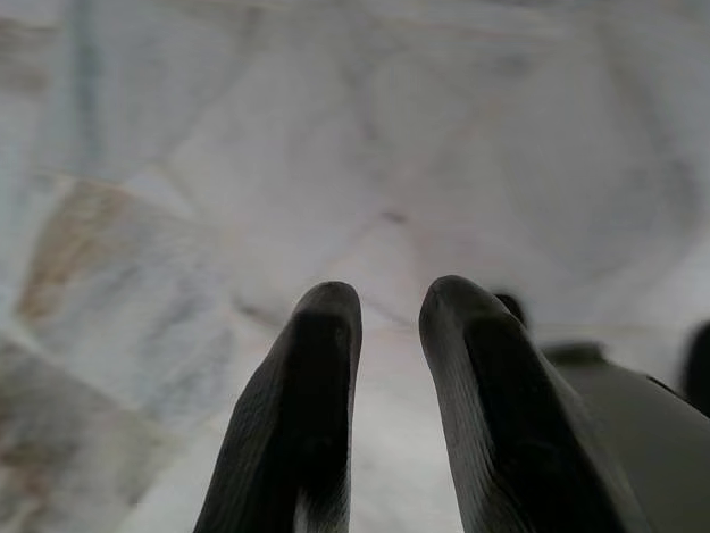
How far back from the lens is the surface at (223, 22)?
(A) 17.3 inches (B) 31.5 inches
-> (B) 31.5 inches
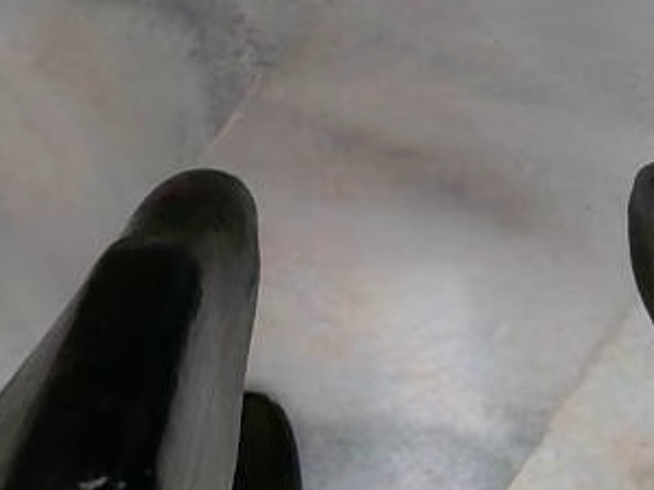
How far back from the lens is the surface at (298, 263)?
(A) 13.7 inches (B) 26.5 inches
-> (B) 26.5 inches
